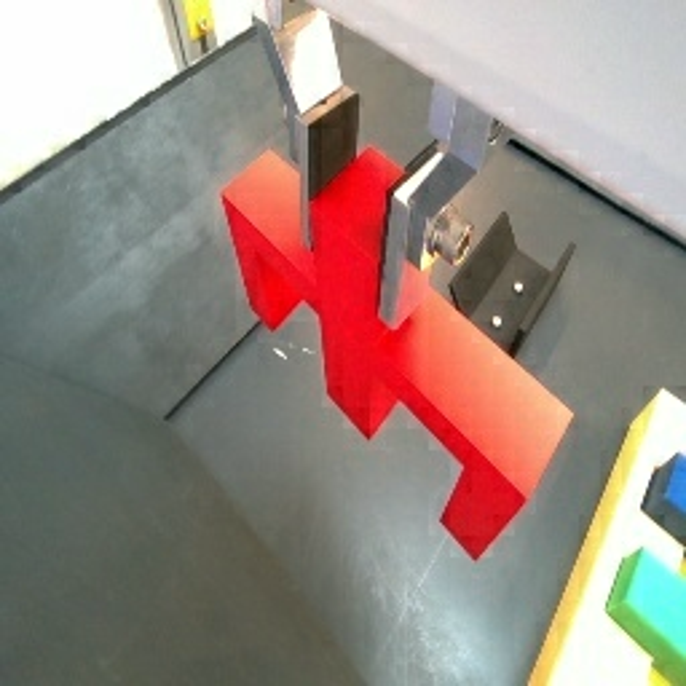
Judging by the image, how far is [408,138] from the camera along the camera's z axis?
1.894 ft

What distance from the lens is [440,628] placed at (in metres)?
0.34

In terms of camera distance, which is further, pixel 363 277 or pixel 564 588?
pixel 564 588

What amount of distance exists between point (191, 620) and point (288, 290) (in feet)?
0.57

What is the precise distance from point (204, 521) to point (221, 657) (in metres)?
0.10

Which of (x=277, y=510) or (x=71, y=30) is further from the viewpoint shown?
(x=71, y=30)

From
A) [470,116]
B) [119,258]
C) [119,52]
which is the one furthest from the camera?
[119,52]

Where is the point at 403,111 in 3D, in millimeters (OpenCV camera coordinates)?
(97, -251, 596)

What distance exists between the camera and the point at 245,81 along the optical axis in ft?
1.52

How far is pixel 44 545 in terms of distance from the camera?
9.93 inches

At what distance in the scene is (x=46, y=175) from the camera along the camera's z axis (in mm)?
372

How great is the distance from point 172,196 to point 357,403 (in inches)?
12.31

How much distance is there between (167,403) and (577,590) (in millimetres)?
383

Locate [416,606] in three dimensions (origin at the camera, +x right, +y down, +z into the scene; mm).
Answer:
(68, 164, 349)

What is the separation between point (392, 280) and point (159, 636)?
0.23 m

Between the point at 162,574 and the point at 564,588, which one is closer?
the point at 162,574

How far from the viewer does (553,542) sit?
14.53 inches

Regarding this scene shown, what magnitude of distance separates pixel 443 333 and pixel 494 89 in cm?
10.3

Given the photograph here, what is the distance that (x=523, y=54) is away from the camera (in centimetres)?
6.1

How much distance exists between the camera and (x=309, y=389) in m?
0.44

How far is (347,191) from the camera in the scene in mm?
149

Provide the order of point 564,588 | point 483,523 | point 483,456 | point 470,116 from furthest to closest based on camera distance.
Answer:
point 564,588
point 483,523
point 483,456
point 470,116

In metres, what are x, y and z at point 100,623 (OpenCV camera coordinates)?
(-0.134, 0.119, 0.238)
